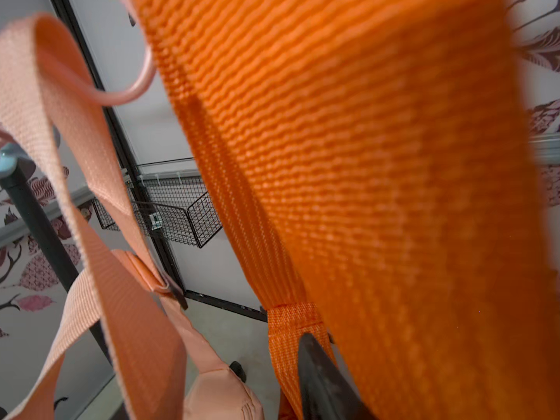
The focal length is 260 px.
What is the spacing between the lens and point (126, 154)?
0.703 metres

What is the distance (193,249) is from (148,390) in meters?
0.782

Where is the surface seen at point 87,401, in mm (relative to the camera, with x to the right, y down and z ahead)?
(-530, 493, 654)

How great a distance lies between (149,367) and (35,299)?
0.741m

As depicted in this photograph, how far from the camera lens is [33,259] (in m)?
0.534

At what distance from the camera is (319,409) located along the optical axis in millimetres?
82

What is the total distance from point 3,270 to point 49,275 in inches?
3.50

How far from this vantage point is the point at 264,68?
0.155 feet

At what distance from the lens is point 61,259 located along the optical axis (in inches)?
11.56

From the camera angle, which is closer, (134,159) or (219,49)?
(219,49)

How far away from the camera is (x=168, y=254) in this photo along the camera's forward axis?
0.857m

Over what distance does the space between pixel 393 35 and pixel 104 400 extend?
0.872 metres

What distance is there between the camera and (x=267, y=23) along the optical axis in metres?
0.045

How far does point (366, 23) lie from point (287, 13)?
0.042ft

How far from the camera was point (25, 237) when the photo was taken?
1.703 ft

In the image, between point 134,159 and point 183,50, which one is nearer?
point 183,50

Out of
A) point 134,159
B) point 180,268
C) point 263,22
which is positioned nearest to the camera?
point 263,22

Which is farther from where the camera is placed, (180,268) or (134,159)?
(180,268)

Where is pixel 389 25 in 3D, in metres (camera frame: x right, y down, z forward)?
(0.016, -0.026, 0.041)

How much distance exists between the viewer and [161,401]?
2.62 inches

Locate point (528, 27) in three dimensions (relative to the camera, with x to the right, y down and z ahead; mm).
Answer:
(291, -203, 356)

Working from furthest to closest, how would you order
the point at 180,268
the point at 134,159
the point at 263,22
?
the point at 180,268, the point at 134,159, the point at 263,22

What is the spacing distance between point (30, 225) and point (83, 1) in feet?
1.920
